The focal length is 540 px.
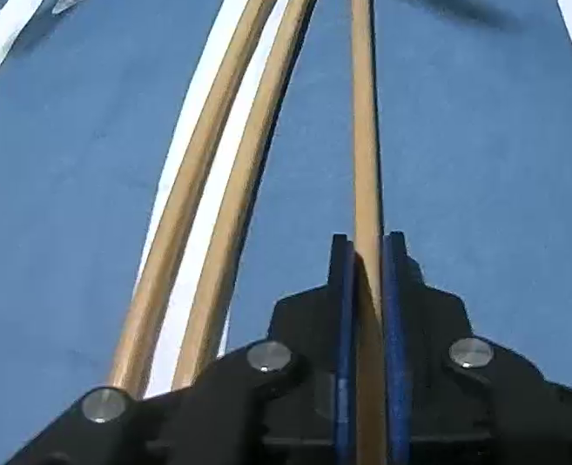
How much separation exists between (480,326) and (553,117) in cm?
7.1

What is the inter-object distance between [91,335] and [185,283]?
3.2 cm

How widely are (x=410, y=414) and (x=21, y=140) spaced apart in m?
0.18

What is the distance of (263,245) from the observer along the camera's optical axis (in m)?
0.15

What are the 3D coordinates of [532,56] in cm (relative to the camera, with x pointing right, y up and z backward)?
(8.4, 5.8, -16.1)

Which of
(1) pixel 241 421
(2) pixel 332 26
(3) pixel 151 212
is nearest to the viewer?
(1) pixel 241 421

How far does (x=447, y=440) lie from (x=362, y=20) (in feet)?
0.51

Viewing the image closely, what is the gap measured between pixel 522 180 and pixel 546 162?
0.033 ft

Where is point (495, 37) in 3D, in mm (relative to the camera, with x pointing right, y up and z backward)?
(73, 67, -168)

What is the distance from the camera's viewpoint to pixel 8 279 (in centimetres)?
15.9

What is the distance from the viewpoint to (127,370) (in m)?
0.13

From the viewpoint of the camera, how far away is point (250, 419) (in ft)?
0.23

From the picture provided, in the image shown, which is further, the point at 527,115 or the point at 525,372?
the point at 527,115

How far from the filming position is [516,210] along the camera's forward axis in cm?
13.6

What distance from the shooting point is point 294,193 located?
0.503ft

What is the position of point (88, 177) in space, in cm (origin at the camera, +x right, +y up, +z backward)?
(-6.7, 1.6, -17.2)

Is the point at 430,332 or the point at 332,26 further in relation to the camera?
the point at 332,26

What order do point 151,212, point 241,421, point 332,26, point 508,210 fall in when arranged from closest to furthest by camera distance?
1. point 241,421
2. point 508,210
3. point 151,212
4. point 332,26

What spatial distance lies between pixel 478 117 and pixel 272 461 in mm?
123

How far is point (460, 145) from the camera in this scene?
0.491ft

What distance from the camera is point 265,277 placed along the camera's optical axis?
0.469 ft

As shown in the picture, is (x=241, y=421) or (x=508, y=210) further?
(x=508, y=210)

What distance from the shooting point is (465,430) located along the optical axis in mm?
67
